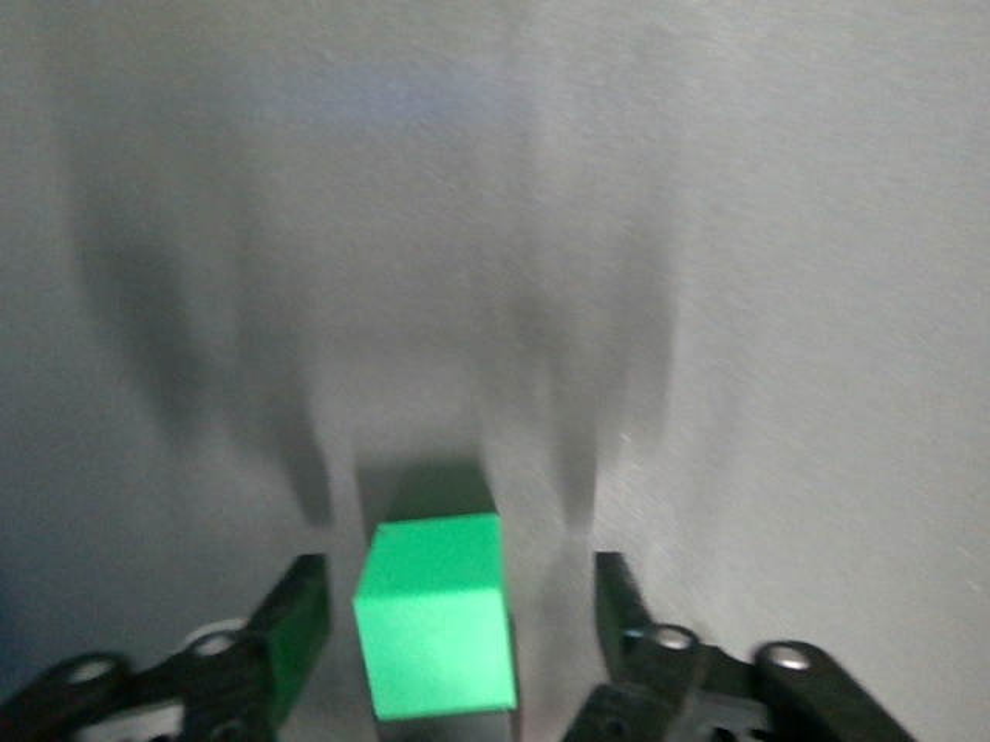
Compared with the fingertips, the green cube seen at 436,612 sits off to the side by 0.3 centimeters to the left.
